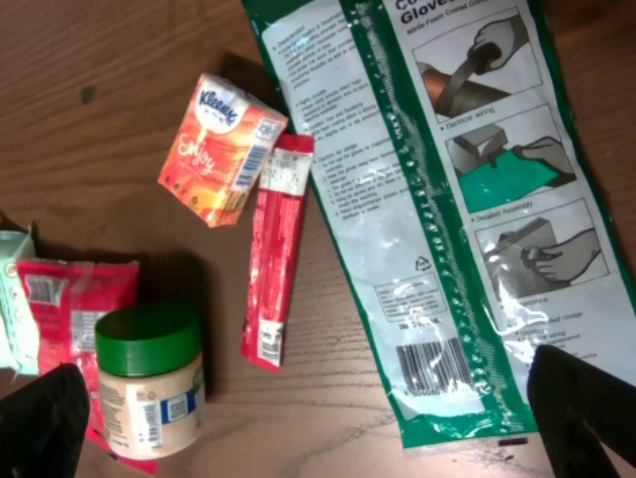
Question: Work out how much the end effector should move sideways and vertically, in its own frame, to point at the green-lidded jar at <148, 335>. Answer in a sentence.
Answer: Move 9.1 centimeters to the left and 9.7 centimeters down.

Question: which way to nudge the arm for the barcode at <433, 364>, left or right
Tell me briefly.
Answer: Going by the photo, right.

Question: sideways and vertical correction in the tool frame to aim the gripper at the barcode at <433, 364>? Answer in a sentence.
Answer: Aligning the claw with the barcode at <433, 364> in the gripper's frame takes 7.6 centimeters to the right and 9.7 centimeters down.

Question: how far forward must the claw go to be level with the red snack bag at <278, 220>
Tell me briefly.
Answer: Approximately 16.9 centimeters.

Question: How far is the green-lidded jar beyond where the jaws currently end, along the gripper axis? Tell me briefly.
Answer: Close to 14.4 centimeters.

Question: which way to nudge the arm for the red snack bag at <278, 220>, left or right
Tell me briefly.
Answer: Looks like left.

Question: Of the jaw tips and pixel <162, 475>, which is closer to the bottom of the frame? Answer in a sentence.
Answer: Pixel <162, 475> is nearer the bottom of the frame than the jaw tips.

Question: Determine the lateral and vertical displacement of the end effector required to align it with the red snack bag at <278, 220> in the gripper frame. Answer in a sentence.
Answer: In the end effector's frame, pointing the fingers straight at the red snack bag at <278, 220> calls for a shift of 1.2 centimeters to the left and 3.1 centimeters down.

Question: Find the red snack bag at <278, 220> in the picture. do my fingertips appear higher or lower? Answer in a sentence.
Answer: In the picture, the fingertips appear lower than the red snack bag at <278, 220>.

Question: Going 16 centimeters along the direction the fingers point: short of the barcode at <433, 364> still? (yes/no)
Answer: no

